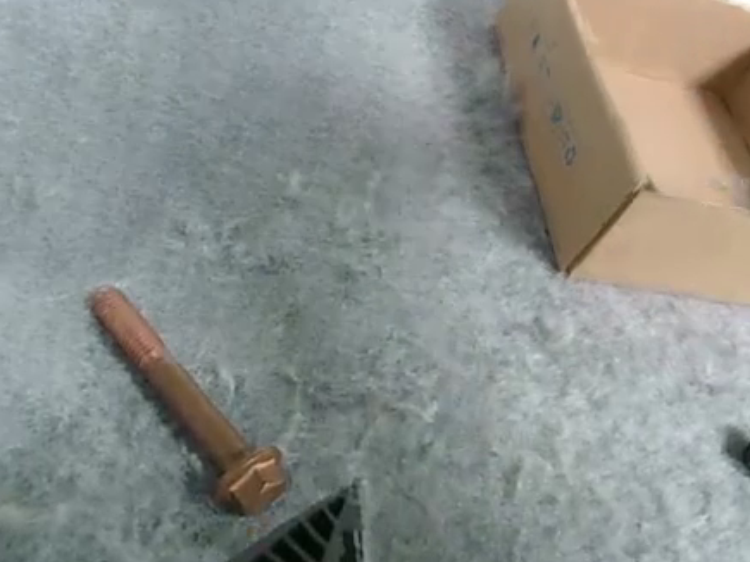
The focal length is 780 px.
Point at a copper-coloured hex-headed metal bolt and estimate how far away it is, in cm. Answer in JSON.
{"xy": [252, 481], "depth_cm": 19.2}
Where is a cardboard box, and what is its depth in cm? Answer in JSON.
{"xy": [706, 166], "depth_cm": 37.8}
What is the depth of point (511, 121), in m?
0.336
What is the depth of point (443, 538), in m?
0.220
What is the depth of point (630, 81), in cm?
39.4
